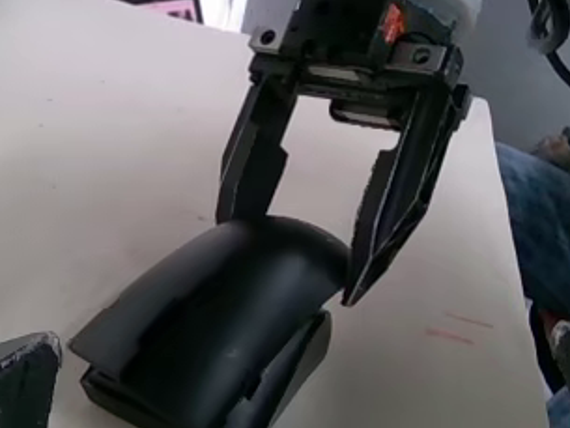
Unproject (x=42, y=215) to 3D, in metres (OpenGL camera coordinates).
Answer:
(-0.104, -0.002, -0.311)

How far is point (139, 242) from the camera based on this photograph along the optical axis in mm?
310

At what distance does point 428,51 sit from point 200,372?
0.13 m

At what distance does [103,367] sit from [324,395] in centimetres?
7.6

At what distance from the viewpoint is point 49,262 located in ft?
0.91

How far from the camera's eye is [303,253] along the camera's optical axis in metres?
0.25

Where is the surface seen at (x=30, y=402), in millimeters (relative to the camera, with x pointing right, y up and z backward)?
(-32, -24, -88)

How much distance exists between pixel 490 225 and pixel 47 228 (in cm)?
25.6

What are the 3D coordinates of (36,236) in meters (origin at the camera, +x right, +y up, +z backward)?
(-0.100, -0.010, -0.293)

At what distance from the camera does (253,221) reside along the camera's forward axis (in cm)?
26.5

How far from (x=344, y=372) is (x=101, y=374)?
90mm

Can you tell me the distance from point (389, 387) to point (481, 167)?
1.090 feet

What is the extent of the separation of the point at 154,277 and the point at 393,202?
81mm

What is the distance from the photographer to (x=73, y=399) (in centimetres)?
20.8

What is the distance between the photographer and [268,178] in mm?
289

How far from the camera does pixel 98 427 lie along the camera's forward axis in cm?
20.0

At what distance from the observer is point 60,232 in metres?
0.30

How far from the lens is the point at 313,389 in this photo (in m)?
0.24
